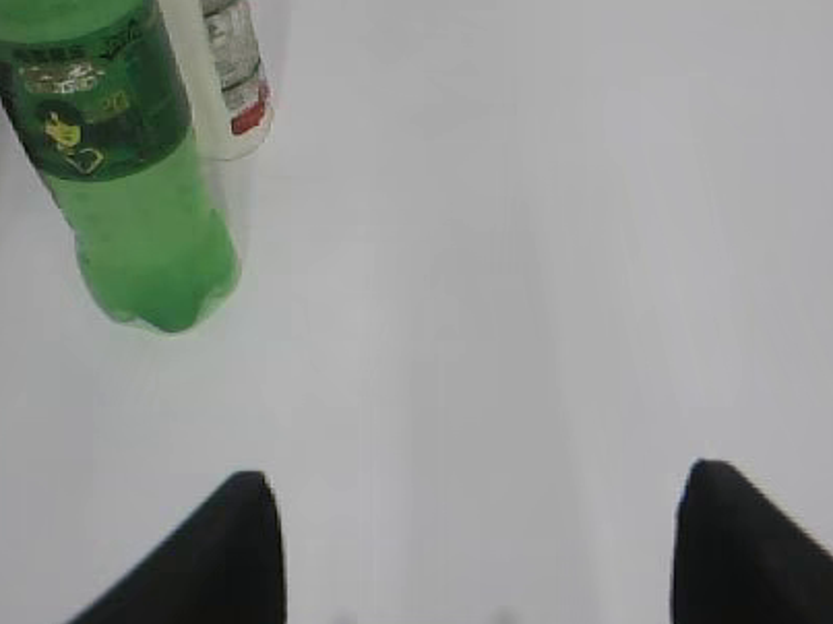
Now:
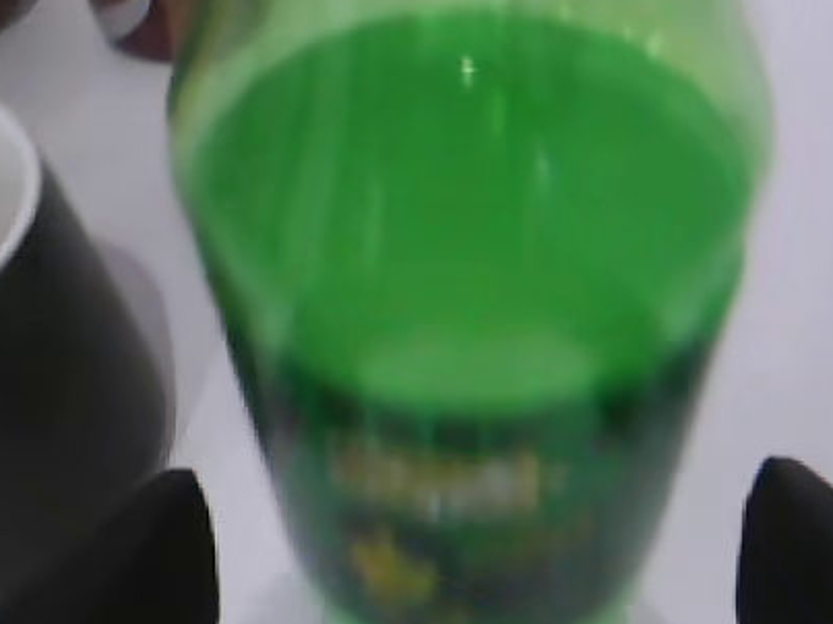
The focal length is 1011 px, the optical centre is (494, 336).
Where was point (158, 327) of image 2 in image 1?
out of view
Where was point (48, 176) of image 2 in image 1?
out of view
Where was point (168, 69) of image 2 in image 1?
out of view
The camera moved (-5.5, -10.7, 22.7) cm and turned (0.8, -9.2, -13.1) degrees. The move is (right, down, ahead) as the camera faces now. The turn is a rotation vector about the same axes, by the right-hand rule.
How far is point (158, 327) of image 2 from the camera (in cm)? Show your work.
Match in image 1: out of view, so can't triangulate
Depth ≈ 25.9 cm
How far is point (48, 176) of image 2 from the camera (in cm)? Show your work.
Match in image 1: out of view, so can't triangulate
Depth ≈ 19.2 cm
